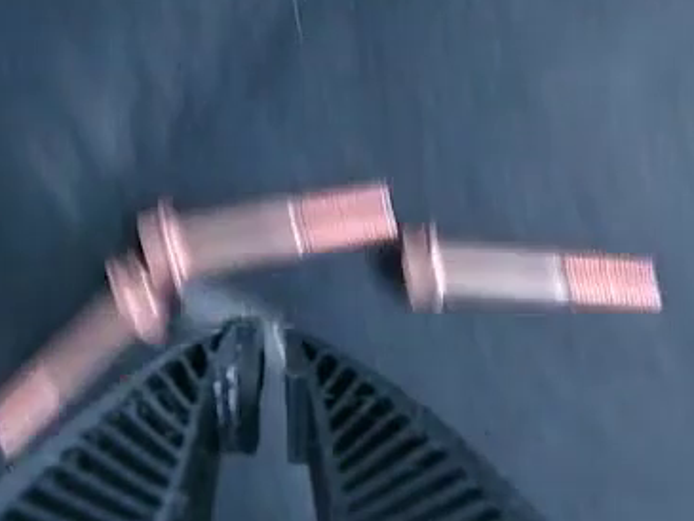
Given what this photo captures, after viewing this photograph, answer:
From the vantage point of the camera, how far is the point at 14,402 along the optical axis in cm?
28.5

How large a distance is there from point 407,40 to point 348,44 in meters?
0.018

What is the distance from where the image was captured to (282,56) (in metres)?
0.260

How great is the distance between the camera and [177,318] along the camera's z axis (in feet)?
0.913

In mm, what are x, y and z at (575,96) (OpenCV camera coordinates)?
(68, -49, 260)

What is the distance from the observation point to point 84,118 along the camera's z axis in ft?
0.872

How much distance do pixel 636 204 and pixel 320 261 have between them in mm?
97

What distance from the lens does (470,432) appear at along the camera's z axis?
28.5 cm

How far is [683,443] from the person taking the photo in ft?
0.926

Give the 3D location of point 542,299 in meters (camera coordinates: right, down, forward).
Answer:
(0.061, 0.012, 0.274)

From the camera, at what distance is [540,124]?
262 mm

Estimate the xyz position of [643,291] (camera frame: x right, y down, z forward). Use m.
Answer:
(0.090, 0.009, 0.270)

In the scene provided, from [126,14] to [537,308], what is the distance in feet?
0.514

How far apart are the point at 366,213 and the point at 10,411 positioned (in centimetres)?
13.6

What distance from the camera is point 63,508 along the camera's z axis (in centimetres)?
9.3

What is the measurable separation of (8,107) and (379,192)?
0.120 metres

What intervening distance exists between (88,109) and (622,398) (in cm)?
19.1

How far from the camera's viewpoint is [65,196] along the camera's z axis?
0.271 metres
